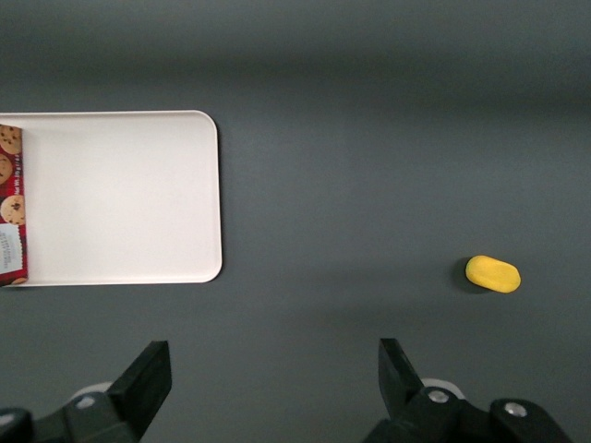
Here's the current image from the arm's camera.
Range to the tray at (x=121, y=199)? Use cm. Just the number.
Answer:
52.0
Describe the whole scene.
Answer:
A pale, rounded-corner tray sits on a dark grey surface at the left, with a red box showing pictures of cookies partly in view at the left edge. A small yellow object lies on the surface to the right. Two black gripper fingers reach in from the bottom of the photo.
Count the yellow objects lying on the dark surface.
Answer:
Just one
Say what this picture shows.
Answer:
A view from a gripper's camera shows a pale tray with a red cookie box at the left and a small yellow object at the right on a dark grey surface.
